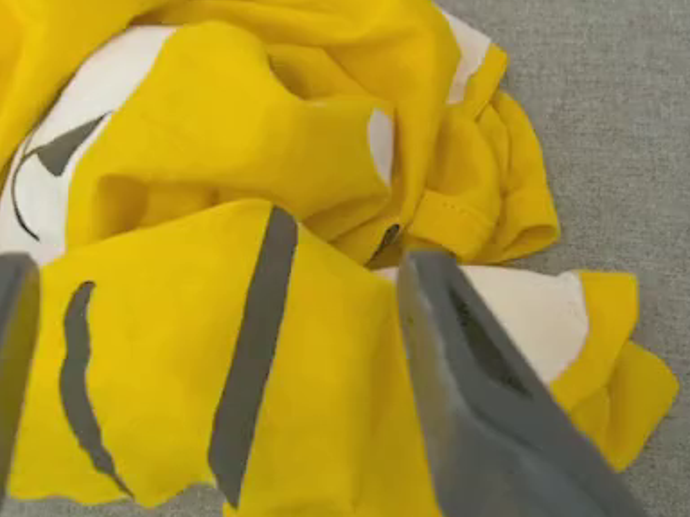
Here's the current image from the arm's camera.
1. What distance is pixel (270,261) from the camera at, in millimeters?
approximately 166 millimeters
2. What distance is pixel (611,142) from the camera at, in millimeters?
approximately 266 millimeters
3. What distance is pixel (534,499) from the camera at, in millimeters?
approximately 79 millimeters
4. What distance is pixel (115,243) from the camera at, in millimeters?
approximately 174 millimeters
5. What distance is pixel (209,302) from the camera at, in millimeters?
approximately 162 millimeters
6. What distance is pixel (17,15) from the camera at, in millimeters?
approximately 217 millimeters
